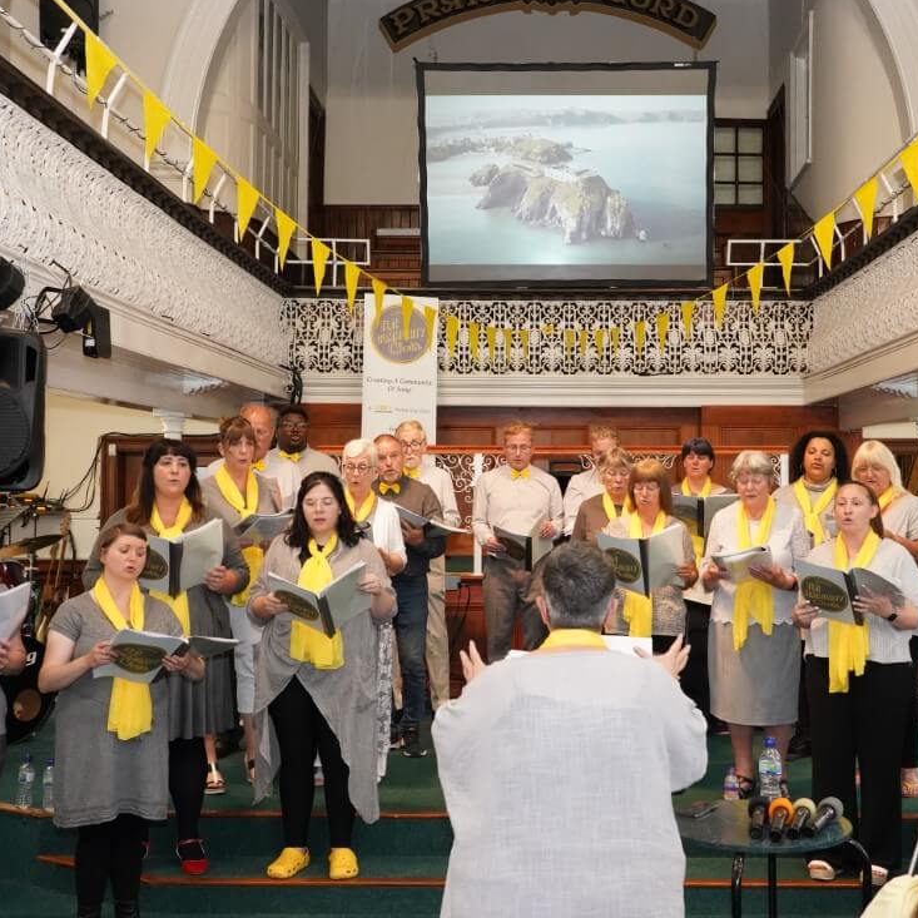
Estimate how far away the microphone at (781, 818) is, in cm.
377.1
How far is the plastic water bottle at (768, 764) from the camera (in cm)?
441.0
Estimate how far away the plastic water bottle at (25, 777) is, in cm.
543.0
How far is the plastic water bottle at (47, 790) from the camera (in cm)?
541.4
